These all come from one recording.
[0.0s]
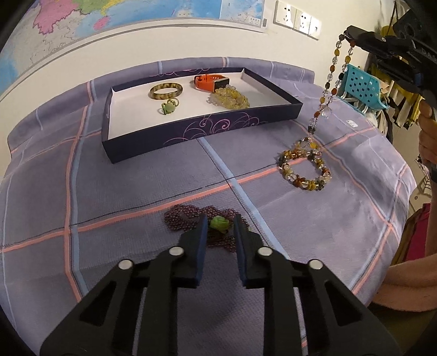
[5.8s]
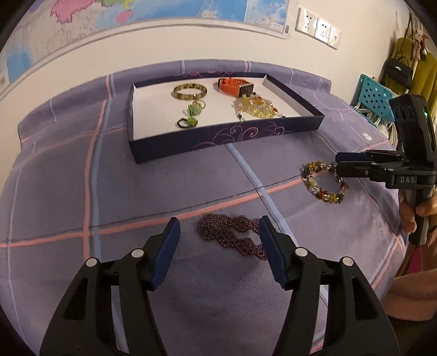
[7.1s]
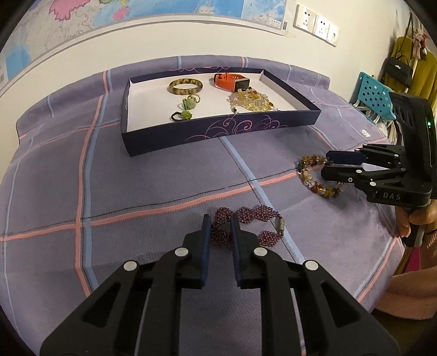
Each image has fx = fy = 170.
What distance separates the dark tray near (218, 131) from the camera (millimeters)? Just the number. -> 191
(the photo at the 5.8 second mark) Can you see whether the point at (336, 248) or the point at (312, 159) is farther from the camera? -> point at (312, 159)
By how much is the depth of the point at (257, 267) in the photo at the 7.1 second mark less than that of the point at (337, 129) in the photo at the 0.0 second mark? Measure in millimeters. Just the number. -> 197
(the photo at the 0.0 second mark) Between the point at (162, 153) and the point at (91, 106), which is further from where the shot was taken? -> point at (91, 106)
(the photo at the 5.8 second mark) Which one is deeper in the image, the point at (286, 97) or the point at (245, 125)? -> point at (286, 97)
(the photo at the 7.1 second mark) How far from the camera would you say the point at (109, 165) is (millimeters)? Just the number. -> 152
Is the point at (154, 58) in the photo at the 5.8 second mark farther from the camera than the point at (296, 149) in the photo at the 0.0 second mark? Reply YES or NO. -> YES.
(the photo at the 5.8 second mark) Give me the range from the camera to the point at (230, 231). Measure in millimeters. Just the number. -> 133
